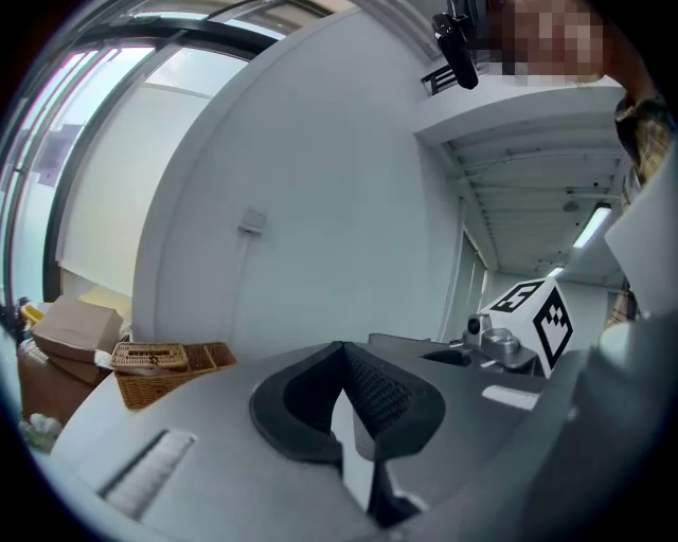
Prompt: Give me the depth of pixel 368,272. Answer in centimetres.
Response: The depth is 84.9cm.

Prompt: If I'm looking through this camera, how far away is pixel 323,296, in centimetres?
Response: Approximately 71.4cm.

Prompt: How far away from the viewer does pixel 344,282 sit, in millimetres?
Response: It's roughly 771mm from the lens.

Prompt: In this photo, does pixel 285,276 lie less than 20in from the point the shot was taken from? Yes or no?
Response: No.

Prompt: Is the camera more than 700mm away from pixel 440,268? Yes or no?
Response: Yes.

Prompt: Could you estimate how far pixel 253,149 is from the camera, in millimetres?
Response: Approximately 484mm.

